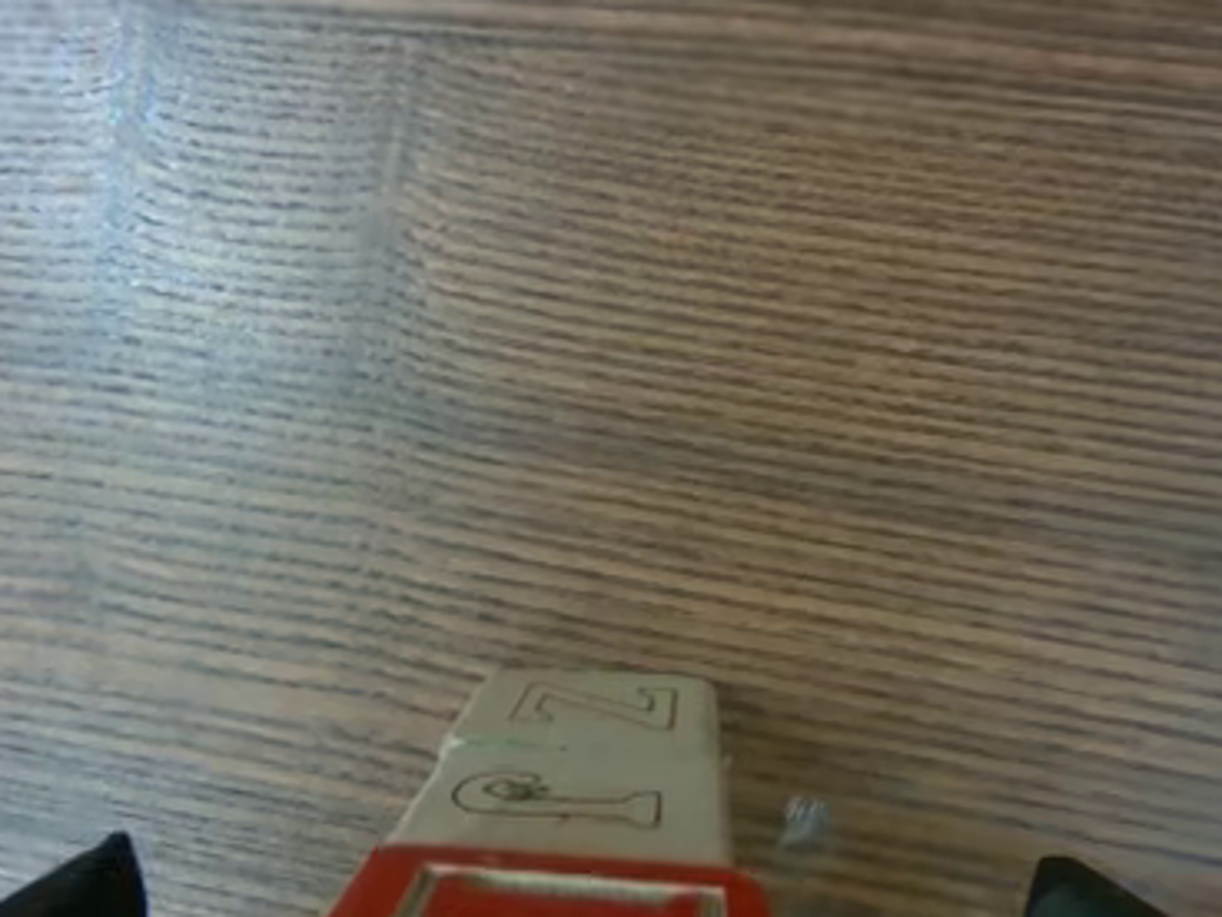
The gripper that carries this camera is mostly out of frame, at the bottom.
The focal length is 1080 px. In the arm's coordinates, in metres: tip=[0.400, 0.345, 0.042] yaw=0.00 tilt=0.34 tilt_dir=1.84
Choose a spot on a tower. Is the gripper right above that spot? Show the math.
Tower: pixel (566, 789)
Going straight down, the gripper lands at: (616, 729)
Error right in the picture ≈ -0.002 m
Error up in the picture ≈ 0.008 m, after correcting for the viewing angle (in raw pixels, the point is below the landing spot)
Picture right, in the arm's axes = (cos(yaw), sin(yaw)) = (cos(0.00), sin(0.00)) = (1.000, 0.000)
Picture up, in the arm's axes = (-sin(yaw), cos(yaw)) = (0.000, 1.000)
Move = error right × picture right + error up × picture up = -0.002 × (1.000, 0.000) + 0.008 × (0.000, 1.000) = (-0.002, 0.008) m
Target = tip + move = (0.400, 0.345) + (-0.002, 0.008) = (0.398, 0.353) m
Distance to move = √((-0.002)² + 0.008²) = 0.008 m
Lined up (within 0.02 m)? 0.008 < 0.02, so yes
